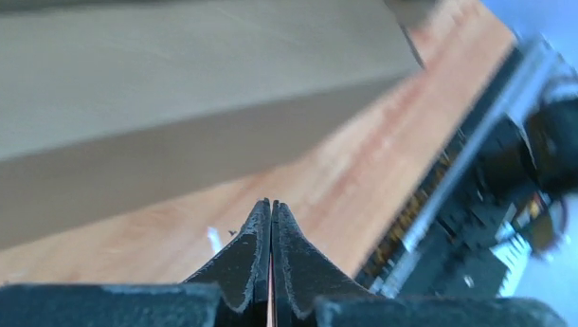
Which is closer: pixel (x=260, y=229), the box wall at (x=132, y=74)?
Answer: Pixel (x=260, y=229).
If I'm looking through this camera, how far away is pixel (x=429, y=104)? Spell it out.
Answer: Fifty centimetres.
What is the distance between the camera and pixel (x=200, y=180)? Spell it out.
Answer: Thirty-one centimetres.
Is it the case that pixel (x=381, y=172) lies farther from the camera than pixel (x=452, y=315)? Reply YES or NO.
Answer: YES.
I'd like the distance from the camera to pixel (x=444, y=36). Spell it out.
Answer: Fifty-six centimetres.
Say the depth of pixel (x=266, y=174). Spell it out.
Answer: Thirty-eight centimetres.
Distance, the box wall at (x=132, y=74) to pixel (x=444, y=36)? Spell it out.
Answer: Fifty centimetres.
